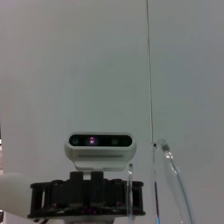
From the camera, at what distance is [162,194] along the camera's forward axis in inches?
27.96

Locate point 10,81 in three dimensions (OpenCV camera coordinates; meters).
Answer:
(-0.264, -0.080, 0.758)

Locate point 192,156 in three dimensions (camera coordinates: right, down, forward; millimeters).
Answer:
(199, 110, 695)

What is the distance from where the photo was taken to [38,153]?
2.456ft

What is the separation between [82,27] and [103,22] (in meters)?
0.054

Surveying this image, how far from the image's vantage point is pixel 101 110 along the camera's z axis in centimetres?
72.5

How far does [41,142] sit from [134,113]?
9.96 inches

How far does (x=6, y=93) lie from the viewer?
0.760 metres

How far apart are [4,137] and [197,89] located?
51.0 centimetres

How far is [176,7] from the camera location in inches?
27.40

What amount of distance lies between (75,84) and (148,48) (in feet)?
0.685

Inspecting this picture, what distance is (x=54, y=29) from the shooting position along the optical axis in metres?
0.739

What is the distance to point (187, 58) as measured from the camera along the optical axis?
69.3cm

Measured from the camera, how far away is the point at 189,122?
0.695 m

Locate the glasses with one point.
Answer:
(175, 179)
